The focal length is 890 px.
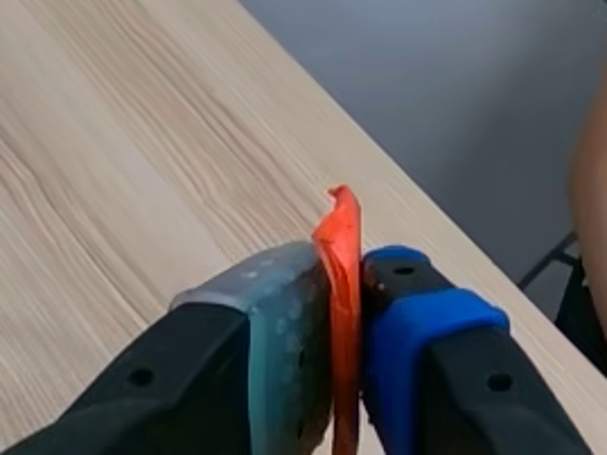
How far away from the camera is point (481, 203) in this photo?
45.21 inches

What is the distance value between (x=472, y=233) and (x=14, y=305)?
79.3 cm

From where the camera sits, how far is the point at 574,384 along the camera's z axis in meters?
0.523

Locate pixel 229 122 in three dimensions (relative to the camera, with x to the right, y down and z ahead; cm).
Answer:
(-4.9, -7.1, 61.8)

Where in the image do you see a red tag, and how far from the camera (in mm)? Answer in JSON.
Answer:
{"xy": [346, 334], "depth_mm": 121}

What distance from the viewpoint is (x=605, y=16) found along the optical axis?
3.052 feet

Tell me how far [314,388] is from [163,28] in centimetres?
58.1

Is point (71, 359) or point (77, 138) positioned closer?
point (71, 359)

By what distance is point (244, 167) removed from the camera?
0.593m

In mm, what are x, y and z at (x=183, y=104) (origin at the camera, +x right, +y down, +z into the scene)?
(-79, -83, 620)

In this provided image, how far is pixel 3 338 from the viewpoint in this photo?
47.9 cm

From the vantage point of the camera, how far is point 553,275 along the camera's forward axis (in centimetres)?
112.9

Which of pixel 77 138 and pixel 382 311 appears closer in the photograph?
pixel 382 311

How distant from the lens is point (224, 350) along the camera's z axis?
95mm

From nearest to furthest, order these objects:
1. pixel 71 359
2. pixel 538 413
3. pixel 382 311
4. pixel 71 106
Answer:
pixel 538 413, pixel 382 311, pixel 71 359, pixel 71 106

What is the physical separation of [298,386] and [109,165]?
47.6 centimetres

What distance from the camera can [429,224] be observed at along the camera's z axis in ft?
1.936

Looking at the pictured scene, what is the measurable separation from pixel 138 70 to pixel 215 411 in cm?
56.4
